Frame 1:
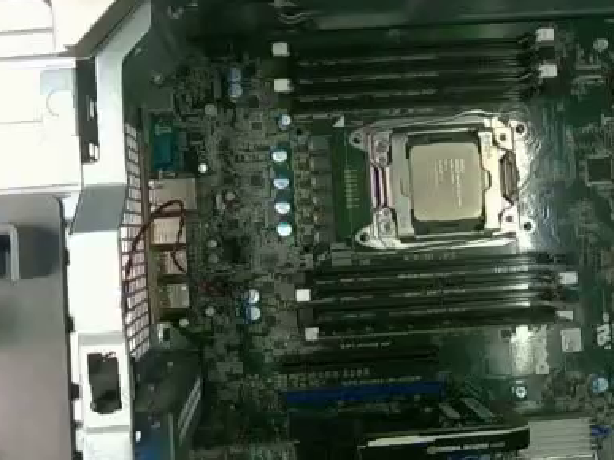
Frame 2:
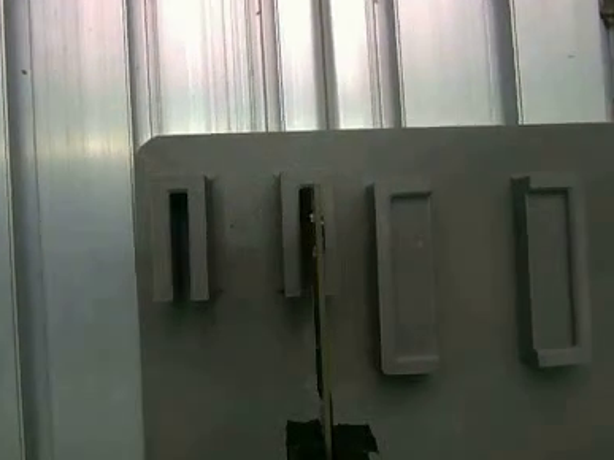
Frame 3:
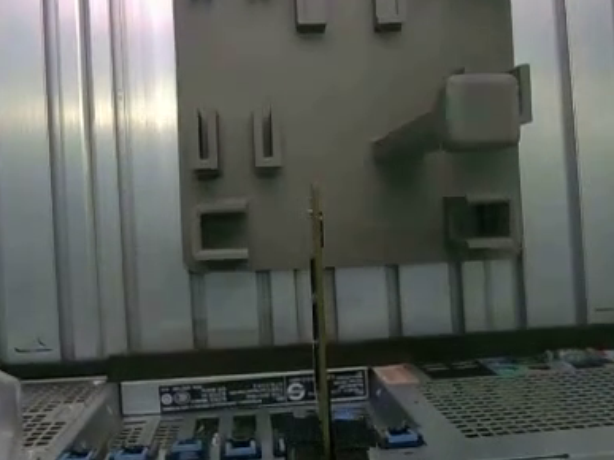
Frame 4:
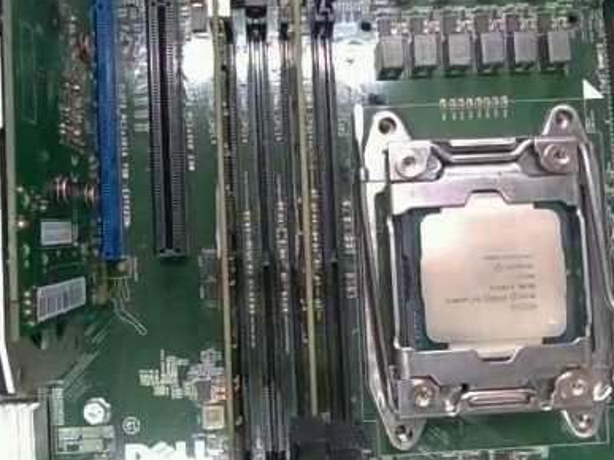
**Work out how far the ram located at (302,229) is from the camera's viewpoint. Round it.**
About 19cm.

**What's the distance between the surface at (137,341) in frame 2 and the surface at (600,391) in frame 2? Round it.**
About 15cm.

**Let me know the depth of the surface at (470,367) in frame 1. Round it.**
About 36cm.

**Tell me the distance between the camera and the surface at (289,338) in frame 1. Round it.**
About 36cm.

